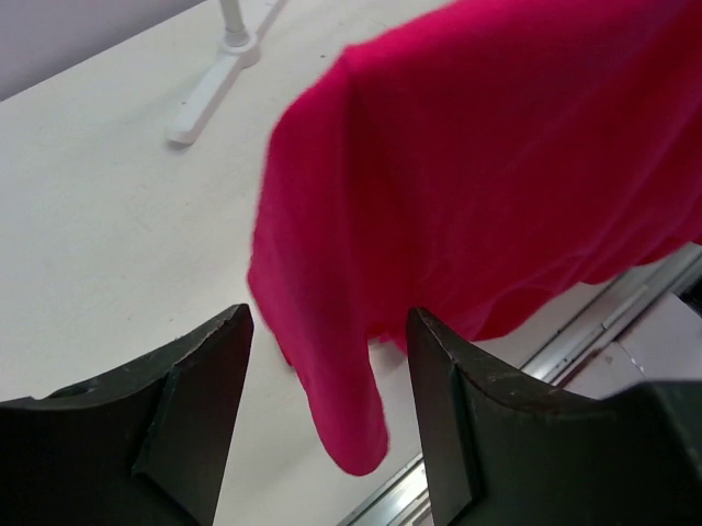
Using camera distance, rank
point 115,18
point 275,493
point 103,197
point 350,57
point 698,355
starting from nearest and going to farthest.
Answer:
point 350,57
point 275,493
point 698,355
point 103,197
point 115,18

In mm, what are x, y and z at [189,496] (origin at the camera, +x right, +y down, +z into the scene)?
(-33, 50, 92)

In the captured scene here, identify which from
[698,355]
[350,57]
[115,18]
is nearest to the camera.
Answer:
[350,57]

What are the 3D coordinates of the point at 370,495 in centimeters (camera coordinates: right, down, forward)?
(2.5, 21.2, 39.6)

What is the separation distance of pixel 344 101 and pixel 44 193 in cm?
58.4

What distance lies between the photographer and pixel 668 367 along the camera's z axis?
0.432 meters

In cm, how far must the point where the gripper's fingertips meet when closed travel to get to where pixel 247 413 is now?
31.9

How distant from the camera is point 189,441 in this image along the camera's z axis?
92 mm

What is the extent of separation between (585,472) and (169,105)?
0.655m

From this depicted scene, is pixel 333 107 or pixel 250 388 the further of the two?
pixel 250 388

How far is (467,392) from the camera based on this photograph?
0.077 metres

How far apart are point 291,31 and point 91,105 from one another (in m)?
0.306

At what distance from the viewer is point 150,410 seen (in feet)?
0.244

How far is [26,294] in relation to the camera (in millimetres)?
484

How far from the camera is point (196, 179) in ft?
1.776

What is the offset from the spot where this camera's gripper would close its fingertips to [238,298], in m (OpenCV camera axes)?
(-0.110, 0.018, 0.326)

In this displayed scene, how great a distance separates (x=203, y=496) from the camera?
10.1cm

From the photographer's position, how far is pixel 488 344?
1.467 feet

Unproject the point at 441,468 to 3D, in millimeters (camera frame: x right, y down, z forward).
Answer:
(22, 44, 93)

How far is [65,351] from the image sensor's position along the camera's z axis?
45.7cm

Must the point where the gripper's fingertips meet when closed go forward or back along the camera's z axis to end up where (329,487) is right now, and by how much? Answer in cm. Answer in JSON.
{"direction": "forward", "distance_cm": 25.0}

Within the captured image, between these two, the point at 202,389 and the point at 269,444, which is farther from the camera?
the point at 269,444

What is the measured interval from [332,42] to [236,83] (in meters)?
0.157

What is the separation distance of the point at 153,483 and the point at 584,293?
0.491 metres

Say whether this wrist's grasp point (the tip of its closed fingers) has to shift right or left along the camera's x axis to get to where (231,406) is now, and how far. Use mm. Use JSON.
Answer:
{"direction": "left", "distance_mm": 27}

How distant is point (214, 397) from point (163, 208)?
46.8cm
